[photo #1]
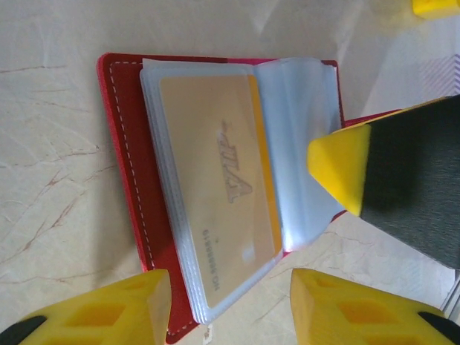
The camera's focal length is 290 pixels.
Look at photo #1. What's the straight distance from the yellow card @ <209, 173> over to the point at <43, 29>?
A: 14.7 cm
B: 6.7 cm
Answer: B
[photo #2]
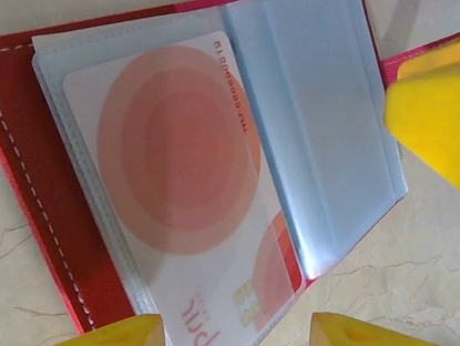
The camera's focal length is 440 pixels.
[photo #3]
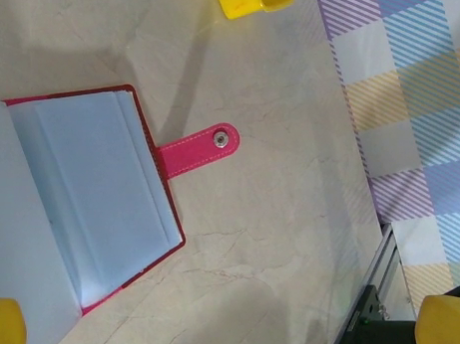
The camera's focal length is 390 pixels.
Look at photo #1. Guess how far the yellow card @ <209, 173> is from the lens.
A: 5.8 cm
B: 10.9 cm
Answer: B
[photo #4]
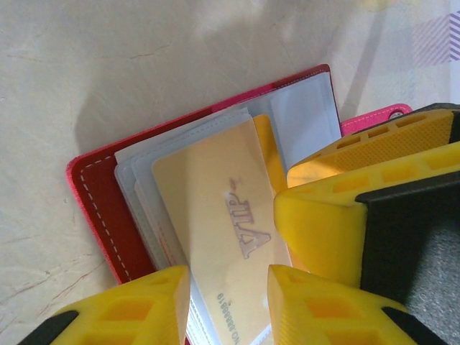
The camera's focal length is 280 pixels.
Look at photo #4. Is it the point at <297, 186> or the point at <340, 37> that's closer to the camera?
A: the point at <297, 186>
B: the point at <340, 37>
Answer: A
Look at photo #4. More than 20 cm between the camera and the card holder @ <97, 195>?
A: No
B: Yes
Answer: A
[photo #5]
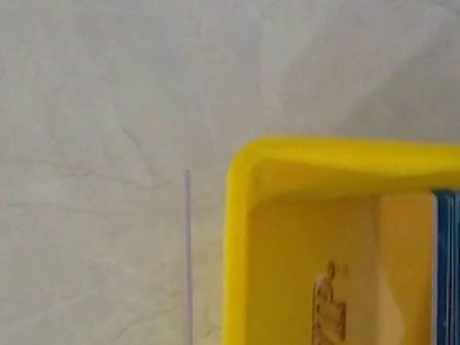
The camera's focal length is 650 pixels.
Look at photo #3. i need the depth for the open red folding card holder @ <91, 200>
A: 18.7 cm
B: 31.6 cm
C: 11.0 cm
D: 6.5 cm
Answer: A
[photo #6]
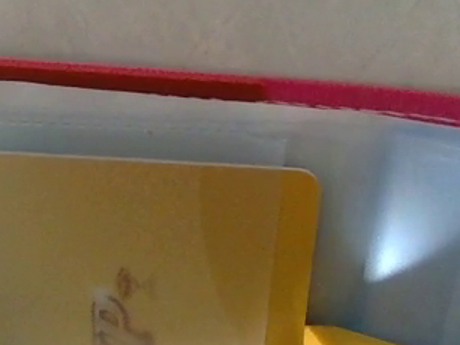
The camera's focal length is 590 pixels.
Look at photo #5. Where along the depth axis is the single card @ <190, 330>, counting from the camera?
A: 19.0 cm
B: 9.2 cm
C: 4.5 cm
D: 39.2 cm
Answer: A
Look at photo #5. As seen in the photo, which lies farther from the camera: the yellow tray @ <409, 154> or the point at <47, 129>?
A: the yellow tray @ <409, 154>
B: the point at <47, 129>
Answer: B
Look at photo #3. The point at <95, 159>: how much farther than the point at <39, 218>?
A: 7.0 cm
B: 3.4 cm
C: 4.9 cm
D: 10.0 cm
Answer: B
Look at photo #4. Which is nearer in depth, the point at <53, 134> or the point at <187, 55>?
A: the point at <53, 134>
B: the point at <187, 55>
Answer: A
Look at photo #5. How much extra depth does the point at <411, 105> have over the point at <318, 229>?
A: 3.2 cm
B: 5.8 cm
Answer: A
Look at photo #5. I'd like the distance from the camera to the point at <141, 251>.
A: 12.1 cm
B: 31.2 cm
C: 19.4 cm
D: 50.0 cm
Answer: C
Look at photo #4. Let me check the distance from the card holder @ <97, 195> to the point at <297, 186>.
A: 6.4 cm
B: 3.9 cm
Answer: A
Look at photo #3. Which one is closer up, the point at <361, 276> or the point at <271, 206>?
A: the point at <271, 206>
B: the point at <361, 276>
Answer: A
